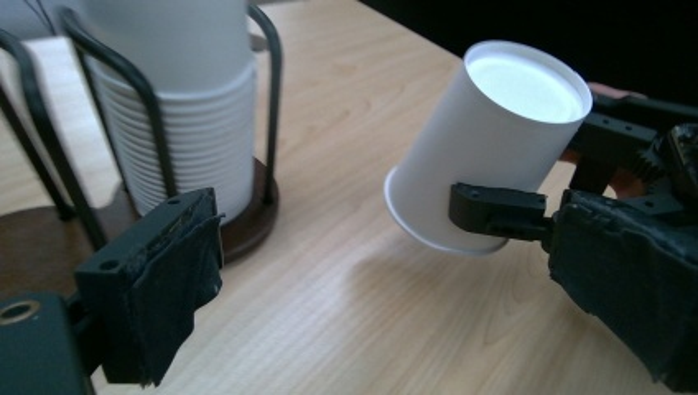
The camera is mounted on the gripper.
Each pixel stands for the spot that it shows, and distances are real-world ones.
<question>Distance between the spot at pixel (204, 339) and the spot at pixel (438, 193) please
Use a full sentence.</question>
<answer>The Euclidean distance from the spot at pixel (204, 339) to the spot at pixel (438, 193) measures 14.8 cm.</answer>
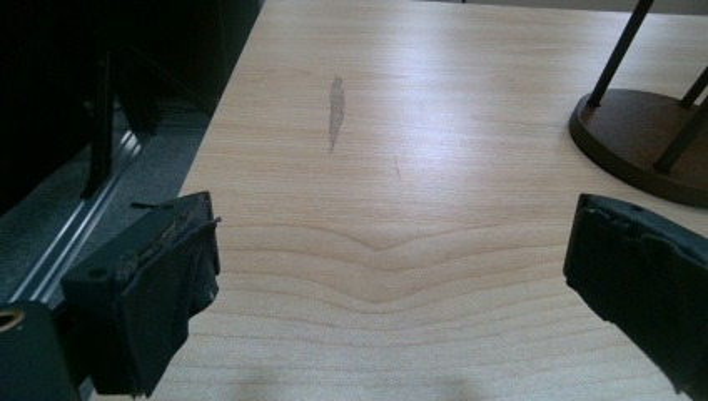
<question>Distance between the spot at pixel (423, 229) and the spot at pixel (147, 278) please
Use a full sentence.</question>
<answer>The Euclidean distance from the spot at pixel (423, 229) to the spot at pixel (147, 278) measures 12.1 cm.</answer>
